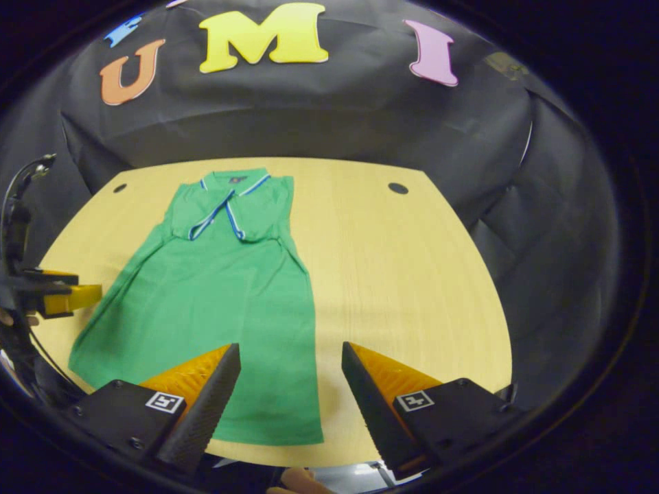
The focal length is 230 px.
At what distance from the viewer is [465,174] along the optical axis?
627 mm

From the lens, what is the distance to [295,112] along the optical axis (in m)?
0.493

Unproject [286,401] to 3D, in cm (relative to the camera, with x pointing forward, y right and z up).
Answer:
(18.7, -3.8, -19.8)

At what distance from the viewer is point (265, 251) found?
0.336m

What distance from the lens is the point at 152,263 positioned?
27.8cm

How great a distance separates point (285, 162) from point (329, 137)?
15.7 centimetres

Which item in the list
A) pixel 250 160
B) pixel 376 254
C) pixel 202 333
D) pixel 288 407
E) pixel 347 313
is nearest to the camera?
pixel 288 407

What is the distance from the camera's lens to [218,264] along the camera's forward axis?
0.996ft

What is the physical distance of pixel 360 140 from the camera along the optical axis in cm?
57.7

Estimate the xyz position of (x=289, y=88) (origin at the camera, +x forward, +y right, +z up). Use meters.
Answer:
(0.427, -0.076, 0.471)

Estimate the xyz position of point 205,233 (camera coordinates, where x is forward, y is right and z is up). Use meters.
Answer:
(0.347, -0.219, 0.029)

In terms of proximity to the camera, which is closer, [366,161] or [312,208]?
[312,208]

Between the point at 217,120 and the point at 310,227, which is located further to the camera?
the point at 217,120

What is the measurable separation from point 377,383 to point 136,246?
1.478 ft

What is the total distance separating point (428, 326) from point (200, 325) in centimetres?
31.6

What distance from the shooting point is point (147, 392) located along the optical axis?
0.048 metres

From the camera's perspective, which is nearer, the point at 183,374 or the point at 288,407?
the point at 183,374

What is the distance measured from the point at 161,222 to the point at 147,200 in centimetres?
15.5

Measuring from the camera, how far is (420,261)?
14.47 inches

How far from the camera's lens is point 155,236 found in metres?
0.315

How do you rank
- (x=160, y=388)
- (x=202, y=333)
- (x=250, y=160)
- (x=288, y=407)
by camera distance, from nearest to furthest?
(x=160, y=388) → (x=288, y=407) → (x=202, y=333) → (x=250, y=160)

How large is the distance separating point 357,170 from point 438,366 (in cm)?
56.6

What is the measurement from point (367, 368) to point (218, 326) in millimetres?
211
